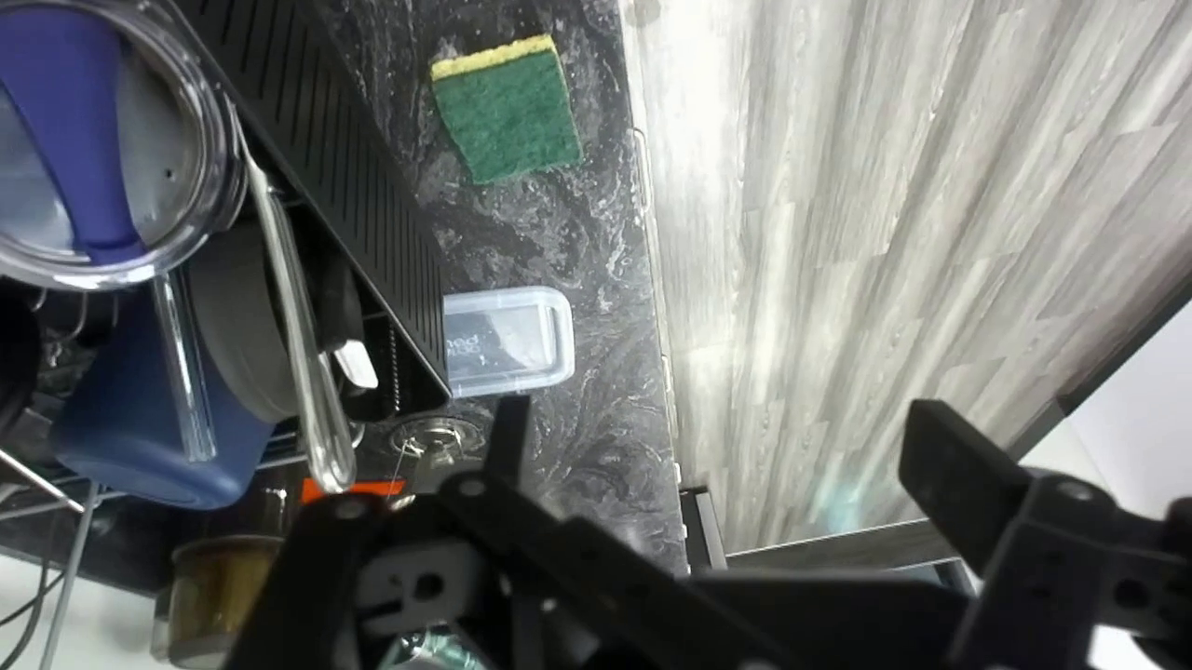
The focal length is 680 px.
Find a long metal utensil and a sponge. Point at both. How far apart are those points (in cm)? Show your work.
Long metal utensil: pixel (298, 320), depth ~ 23.0 cm
Sponge: pixel (511, 118), depth ~ 39.4 cm
Offset across the image ~ 13.1 cm
Depth offset = 39.4 - 23.0 = 16.4 cm
Distance = sqrt(offset across the image**2 + depth offset**2) = sqrt(13.1**2 + 16.4**2) = 21.0 cm
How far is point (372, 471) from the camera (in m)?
0.815
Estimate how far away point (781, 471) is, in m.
3.804
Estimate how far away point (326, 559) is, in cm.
9.5
